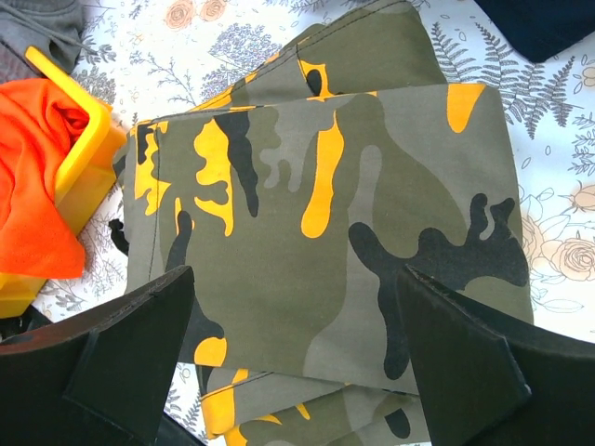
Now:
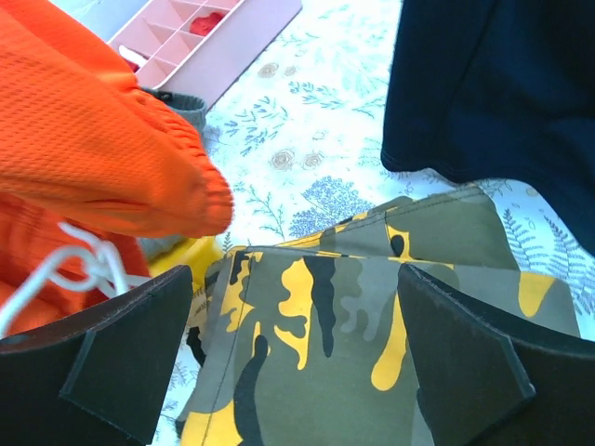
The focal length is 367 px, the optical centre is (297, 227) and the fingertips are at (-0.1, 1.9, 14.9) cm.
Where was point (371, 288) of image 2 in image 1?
[290, 135]
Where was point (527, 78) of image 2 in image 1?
out of view
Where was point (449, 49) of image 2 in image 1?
out of view
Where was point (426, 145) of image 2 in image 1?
out of view
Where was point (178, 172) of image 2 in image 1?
out of view
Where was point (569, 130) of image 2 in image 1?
out of view
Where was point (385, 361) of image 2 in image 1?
[313, 208]
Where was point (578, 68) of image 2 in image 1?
out of view
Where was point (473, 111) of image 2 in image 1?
out of view
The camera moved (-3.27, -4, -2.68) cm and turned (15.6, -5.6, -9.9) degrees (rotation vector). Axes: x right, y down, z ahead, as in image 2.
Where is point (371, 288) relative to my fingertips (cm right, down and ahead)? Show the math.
In image 1: (290, 135)
Lens distortion: small
Without the rotation = (290, 135) rotated by (-15.6, 5.6, 9.9) degrees = (333, 239)
Parallax in y = 239 − 288 = -49 px
Pixels from centre = 239 − 227 = 12 px
Depth = (focal length × move down − pixels from centre × move ahead) ÷ parallax = (367 × (-4) − 12 × (-2.68)) ÷ (-49) = (-1468 − (-32.16)) ÷ (-49) = -1435.84 ÷ (-49) = 29.3 cm
Right of the camera = (x − centre x) × depth ÷ focal length = (371 − 297) × 29.3 ÷ 367 = 5.9 cm
Down from the camera = (y − centre y) × depth ÷ focal length = (288 − 227) × 29.3 ÷ 367 = 4.9 cm
From the fingertips = (right, down, depth) − fingertips = (5.9, 4.9, 29.3) − (-0.1, 1.9, 14.9) = (6.0, 3.0, 14.4) cm
Is that point where the fingertips would close? no
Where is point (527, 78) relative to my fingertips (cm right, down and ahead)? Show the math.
In image 1: out of view, so can't triangulate
Depth ≈ 22.6 cm
Right of the camera ≈ 14.4 cm
Down from the camera ≈ -9.3 cm
From the fingertips = (right, down, depth) − fingertips = (14.4, -9.3, 22.6) − (-0.1, 1.9, 14.9) = (14.5, -11.2, 7.7) cm
Is that point where the fingertips would close? no
